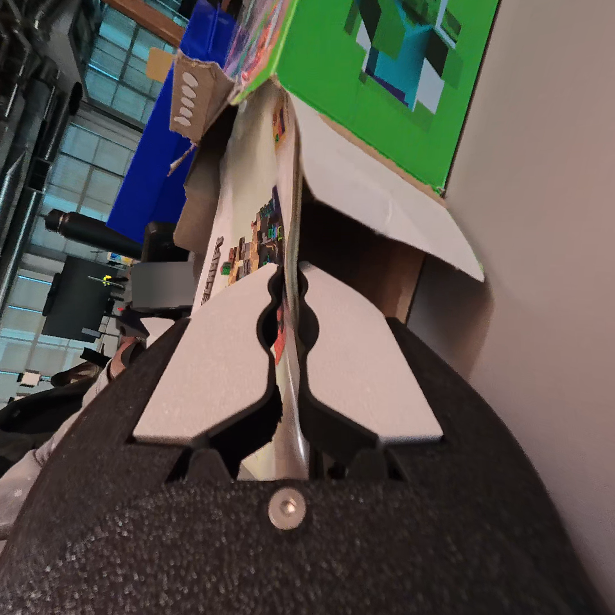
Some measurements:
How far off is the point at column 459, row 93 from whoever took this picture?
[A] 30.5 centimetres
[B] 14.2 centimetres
B
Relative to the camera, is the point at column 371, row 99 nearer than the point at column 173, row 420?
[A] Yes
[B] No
B
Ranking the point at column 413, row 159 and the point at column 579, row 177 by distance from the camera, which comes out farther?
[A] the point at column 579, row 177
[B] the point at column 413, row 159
B
